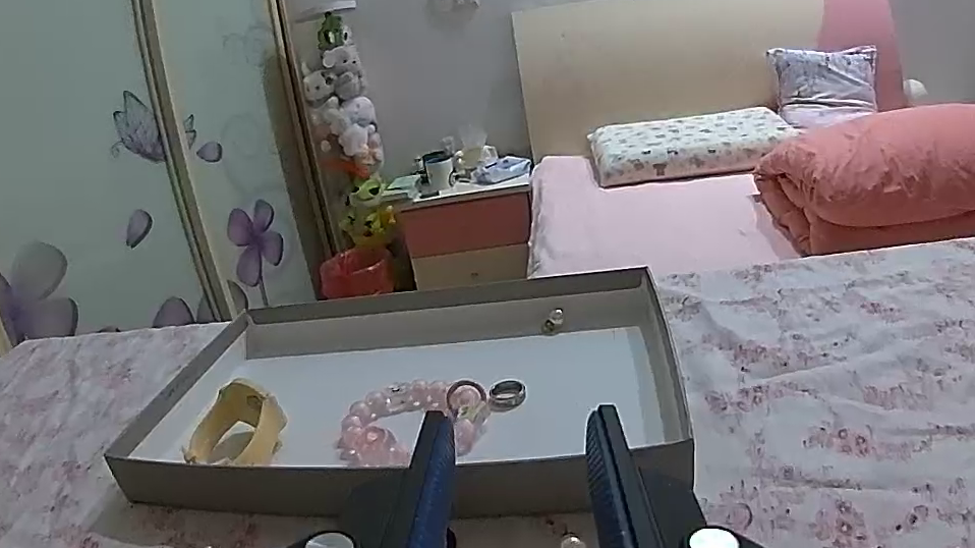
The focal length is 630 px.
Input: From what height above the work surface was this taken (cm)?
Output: approximately 20.5 centimeters
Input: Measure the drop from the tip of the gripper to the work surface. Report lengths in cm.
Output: approximately 12.6 centimeters
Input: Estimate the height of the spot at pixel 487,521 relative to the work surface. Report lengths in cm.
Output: approximately 0.0 centimeters
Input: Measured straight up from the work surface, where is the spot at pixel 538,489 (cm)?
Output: approximately 1.8 centimeters
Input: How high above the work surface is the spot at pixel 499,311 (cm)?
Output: approximately 1.7 centimeters
